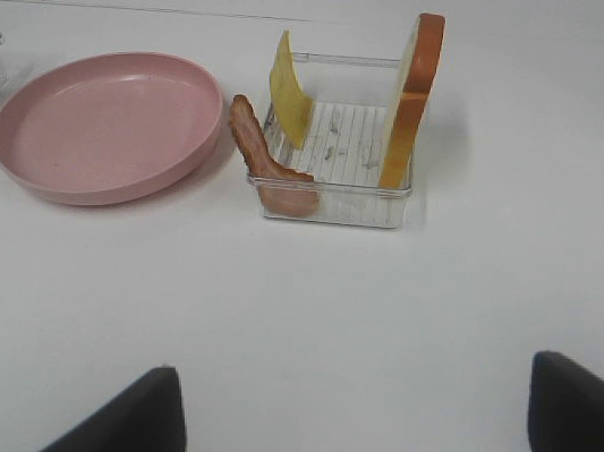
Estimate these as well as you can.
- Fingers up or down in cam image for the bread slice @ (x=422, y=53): Up.
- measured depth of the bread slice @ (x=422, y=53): 40 cm.
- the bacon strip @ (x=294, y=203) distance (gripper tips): 35 cm.
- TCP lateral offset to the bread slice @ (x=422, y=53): Right: 6 cm.
